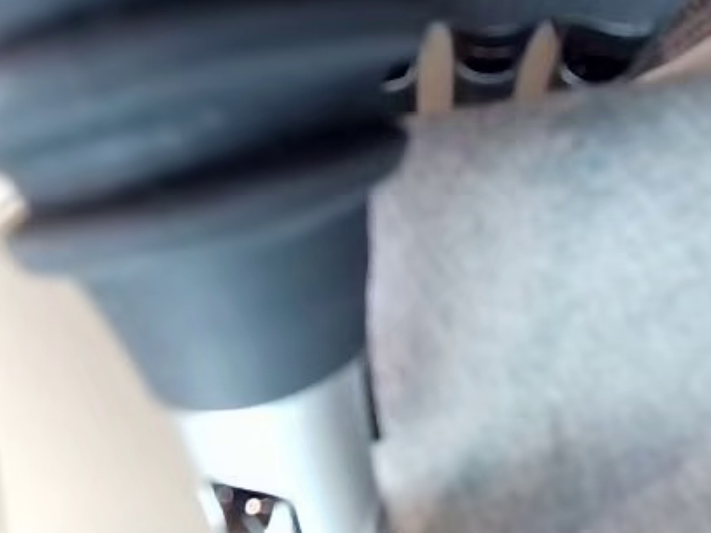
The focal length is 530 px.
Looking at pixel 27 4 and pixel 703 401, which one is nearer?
pixel 27 4

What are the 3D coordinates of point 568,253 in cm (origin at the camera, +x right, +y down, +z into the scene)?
(3.4, -0.2, 8.2)

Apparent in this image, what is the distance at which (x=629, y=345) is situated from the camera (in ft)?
0.271

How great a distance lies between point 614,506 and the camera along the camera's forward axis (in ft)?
0.234

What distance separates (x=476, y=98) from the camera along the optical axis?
0.341 feet

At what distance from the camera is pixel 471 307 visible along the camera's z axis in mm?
77

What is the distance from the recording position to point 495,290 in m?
0.077

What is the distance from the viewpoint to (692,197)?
0.280 ft

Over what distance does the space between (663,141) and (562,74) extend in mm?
23

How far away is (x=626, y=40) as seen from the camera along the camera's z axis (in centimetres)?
7.5

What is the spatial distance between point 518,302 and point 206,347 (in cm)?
5.1

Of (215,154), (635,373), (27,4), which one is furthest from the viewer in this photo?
(635,373)

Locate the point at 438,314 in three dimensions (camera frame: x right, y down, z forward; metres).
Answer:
(0.012, 0.007, 0.077)

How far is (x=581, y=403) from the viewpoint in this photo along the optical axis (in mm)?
78

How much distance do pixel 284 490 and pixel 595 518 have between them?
4.6cm

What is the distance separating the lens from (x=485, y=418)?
7.5cm

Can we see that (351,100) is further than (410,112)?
No

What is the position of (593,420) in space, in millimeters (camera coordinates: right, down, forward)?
(37, 24, 77)

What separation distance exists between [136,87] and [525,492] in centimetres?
6.9

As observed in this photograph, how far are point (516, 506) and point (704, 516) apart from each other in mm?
32

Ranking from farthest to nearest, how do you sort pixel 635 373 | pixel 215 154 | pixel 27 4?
pixel 635 373 > pixel 215 154 > pixel 27 4

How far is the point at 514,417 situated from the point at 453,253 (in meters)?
0.026
